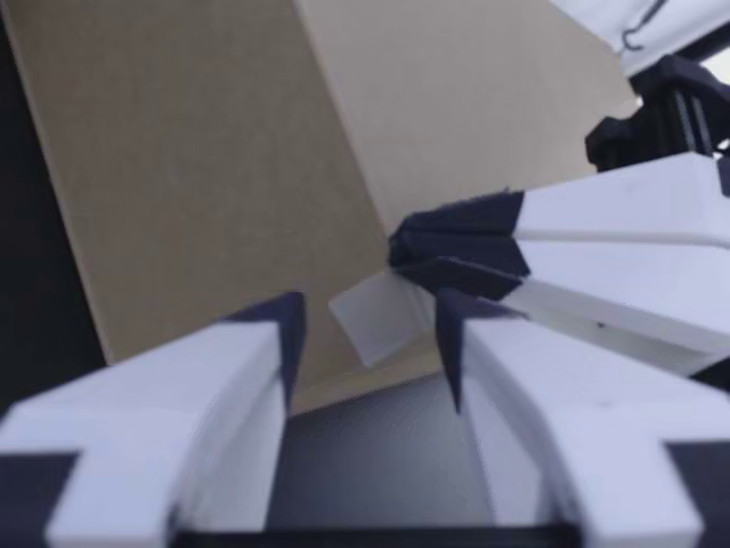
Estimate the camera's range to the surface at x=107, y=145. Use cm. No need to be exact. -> ~24 cm
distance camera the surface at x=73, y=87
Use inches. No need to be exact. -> ~10 in
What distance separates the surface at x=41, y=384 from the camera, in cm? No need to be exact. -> ~23 cm
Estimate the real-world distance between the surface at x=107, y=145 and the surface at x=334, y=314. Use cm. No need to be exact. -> ~11 cm
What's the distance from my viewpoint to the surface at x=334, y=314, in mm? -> ~189 mm
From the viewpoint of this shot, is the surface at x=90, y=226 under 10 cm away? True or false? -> False
